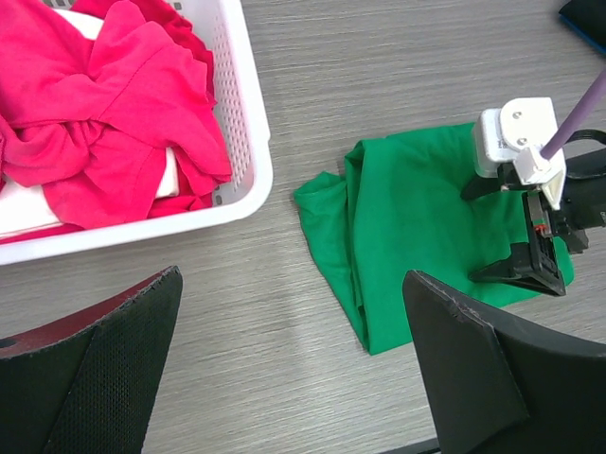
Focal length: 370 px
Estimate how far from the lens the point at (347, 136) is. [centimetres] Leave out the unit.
42.2
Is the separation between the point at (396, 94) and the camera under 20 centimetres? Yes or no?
no
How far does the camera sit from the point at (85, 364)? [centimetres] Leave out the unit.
8.0
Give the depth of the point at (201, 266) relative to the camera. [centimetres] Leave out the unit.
36.8
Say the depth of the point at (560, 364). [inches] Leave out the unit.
2.4
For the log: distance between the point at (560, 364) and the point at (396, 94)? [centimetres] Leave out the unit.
42.9
